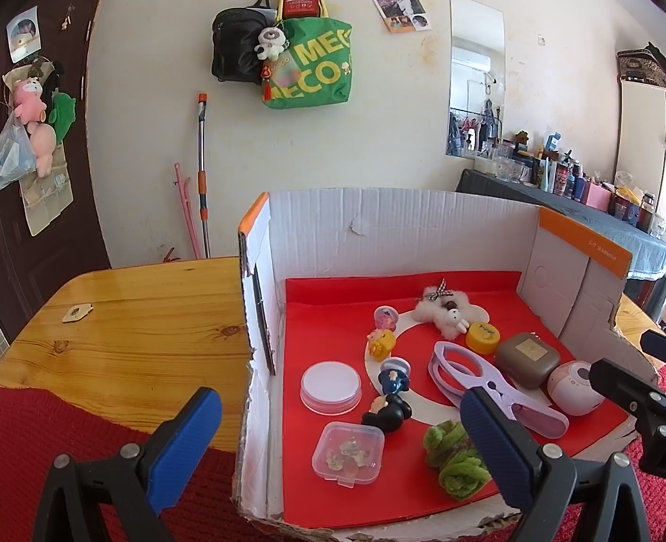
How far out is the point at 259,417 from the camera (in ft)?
0.440

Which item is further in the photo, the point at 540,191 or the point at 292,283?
the point at 540,191

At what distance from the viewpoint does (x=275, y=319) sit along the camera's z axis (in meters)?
0.247

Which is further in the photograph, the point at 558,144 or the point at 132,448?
the point at 558,144

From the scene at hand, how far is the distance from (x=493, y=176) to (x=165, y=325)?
4.373 feet

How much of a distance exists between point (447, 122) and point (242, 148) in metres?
0.926

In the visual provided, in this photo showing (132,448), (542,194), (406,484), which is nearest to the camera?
(132,448)

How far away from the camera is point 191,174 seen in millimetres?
1174

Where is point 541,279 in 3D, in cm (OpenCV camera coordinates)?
(22.8, 0.2, 25.9)

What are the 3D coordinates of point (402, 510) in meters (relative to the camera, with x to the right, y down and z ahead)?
(0.035, 0.119, 0.106)

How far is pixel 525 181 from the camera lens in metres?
1.112

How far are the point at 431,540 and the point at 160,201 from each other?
1.516m

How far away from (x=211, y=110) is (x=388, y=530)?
4.559 ft

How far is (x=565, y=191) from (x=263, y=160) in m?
1.435

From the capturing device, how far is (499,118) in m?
1.118

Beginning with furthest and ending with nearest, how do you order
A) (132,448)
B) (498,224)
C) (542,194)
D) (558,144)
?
1. (558,144)
2. (542,194)
3. (498,224)
4. (132,448)

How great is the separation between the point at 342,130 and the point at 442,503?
1276mm

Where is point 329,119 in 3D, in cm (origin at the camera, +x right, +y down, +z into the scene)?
(-1.8, -65.3, 112.7)

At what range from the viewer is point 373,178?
4.128 feet

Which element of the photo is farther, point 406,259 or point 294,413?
point 406,259

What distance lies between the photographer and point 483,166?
118.0 cm

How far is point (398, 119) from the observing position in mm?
1138

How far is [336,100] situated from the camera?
98.6 centimetres
